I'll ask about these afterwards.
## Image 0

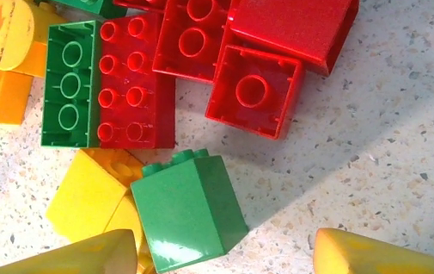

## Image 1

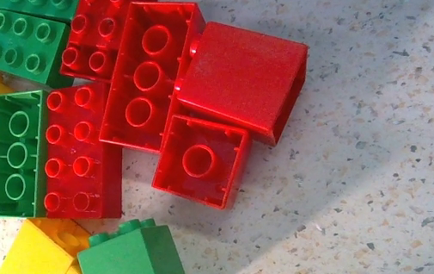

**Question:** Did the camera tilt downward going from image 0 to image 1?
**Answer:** no

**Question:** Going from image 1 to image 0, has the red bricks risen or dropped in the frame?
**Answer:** risen

